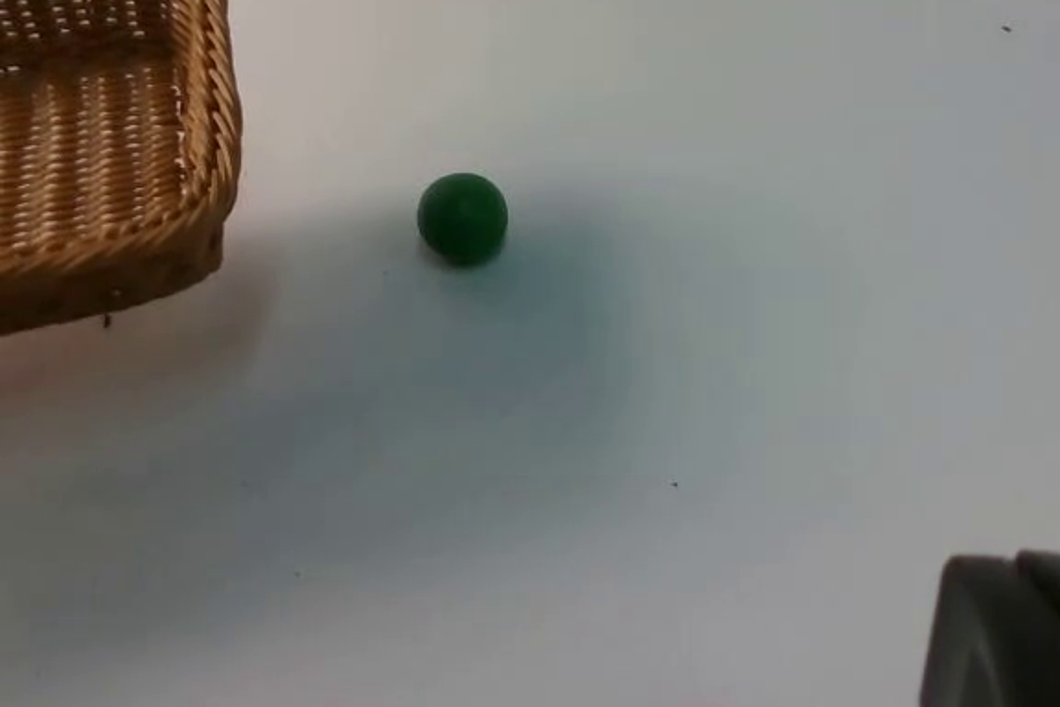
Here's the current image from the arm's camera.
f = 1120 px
How wide is the ball, for grasping purposes, in centimeters? Round it. Answer in JSON.
Answer: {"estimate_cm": 4}
